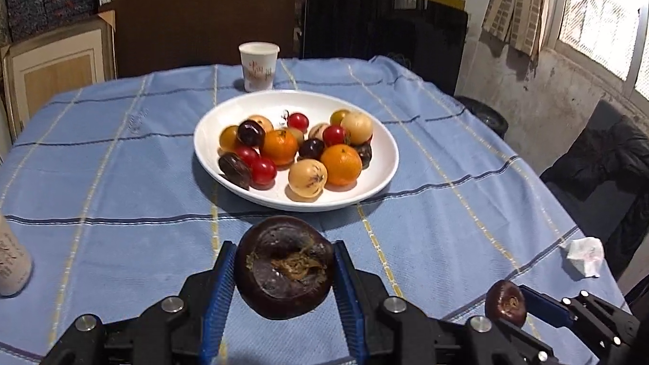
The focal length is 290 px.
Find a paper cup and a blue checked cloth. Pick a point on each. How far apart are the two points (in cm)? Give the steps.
Paper cup: at (258, 55), depth: about 47.6 cm
Blue checked cloth: at (102, 187), depth: about 31.6 cm
Gap across the image: about 28.8 cm
Depth gap = 47.6 - 31.6 = 16.0 cm
Distance = sqrt(gap across the image^2 + depth gap^2) = sqrt(28.8^2 + 16.0^2) = 32.9 cm
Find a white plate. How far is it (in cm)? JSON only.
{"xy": [269, 104], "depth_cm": 44.5}
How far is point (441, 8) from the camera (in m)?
1.224
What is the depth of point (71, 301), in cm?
20.1
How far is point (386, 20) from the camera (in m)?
1.220
